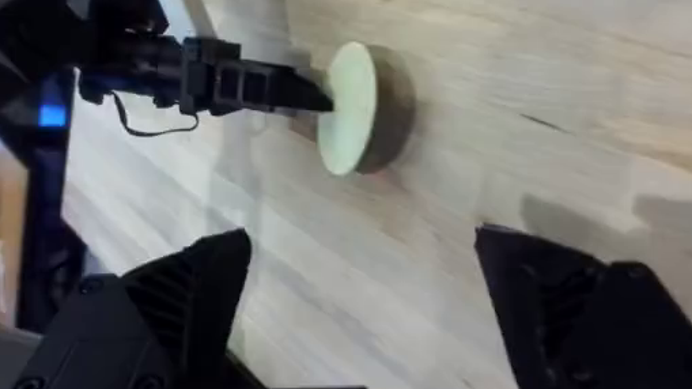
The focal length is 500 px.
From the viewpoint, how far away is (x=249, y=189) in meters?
0.570

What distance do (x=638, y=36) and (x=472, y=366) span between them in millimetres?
263

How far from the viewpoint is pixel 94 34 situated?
43.0 centimetres

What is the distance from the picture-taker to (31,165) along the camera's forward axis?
1283 millimetres

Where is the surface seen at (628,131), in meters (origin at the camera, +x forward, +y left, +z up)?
(0.311, -0.179, 0.040)

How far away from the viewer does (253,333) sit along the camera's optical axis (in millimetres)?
580

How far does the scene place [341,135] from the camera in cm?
44.6

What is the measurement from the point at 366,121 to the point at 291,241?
0.176 m

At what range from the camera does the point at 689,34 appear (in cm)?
28.8

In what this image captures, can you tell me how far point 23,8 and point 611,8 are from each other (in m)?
0.417

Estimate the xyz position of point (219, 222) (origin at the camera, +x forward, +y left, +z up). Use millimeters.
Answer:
(613, 154, -34)

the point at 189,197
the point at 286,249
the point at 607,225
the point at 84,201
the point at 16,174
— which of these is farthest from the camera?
the point at 16,174

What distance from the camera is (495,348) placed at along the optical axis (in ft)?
1.233

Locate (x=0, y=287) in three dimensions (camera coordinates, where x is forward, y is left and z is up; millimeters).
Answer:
(1445, 987, -267)

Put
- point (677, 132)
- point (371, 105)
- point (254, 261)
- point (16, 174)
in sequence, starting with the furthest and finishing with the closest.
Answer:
point (16, 174), point (254, 261), point (371, 105), point (677, 132)

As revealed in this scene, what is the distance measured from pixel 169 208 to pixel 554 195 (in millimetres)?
522

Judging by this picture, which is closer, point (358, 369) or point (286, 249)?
point (358, 369)

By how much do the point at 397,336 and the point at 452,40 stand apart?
255 mm

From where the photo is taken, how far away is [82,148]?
0.875m

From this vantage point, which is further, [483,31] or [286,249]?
[286,249]

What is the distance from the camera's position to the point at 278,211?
0.539m

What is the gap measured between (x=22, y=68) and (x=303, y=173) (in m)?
0.249

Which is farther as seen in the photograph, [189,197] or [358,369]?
[189,197]
